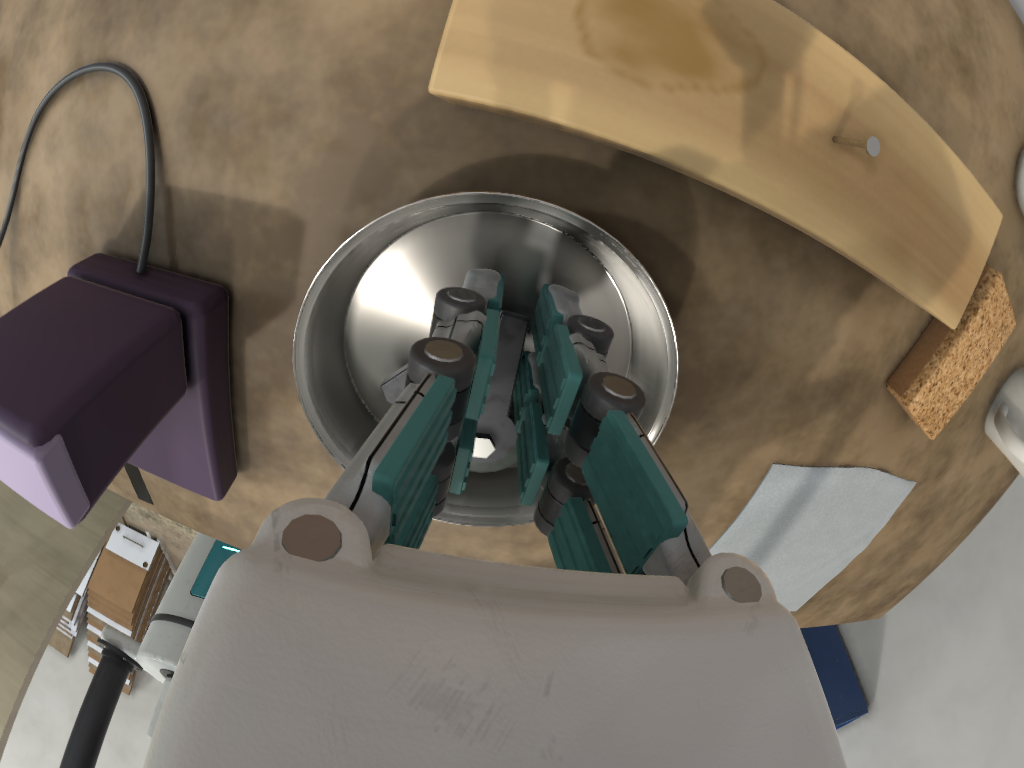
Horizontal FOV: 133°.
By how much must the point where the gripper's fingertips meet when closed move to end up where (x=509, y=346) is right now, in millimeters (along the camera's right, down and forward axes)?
(0, -6, 13)

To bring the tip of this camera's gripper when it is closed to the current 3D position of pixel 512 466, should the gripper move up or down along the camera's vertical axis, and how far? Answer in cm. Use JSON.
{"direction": "down", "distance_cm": 5.0}

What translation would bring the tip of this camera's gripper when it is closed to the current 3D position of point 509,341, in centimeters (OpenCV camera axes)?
(0.0, -0.8, 1.2)

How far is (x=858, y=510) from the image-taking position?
0.276 meters

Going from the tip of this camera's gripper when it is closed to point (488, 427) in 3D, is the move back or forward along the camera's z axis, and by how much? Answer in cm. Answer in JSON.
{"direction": "forward", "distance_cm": 3.3}

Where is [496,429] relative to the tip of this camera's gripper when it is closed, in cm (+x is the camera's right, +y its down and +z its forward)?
(-0.5, 2.7, 3.3)

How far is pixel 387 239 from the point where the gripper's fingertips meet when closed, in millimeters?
64

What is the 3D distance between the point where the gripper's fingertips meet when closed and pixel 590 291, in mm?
50

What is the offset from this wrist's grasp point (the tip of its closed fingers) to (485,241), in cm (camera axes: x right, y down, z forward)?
(-0.9, -4.6, 1.2)

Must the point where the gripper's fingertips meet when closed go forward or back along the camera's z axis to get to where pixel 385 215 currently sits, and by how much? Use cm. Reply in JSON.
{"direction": "back", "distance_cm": 2.2}

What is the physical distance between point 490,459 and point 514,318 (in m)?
0.067

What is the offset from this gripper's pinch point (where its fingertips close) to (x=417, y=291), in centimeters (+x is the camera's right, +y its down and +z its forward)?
(-3.7, -2.9, 2.3)

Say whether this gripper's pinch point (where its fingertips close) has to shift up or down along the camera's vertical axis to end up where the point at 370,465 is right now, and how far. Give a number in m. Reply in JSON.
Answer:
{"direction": "down", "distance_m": 0.020}

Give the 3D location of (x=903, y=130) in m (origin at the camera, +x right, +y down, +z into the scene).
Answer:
(0.147, -0.095, 0.098)

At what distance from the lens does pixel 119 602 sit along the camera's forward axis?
147.7 centimetres

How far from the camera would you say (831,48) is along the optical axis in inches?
3.43

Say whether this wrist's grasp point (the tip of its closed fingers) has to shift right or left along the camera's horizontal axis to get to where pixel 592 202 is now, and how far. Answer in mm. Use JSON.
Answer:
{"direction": "right", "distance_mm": 33}

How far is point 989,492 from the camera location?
0.296 m
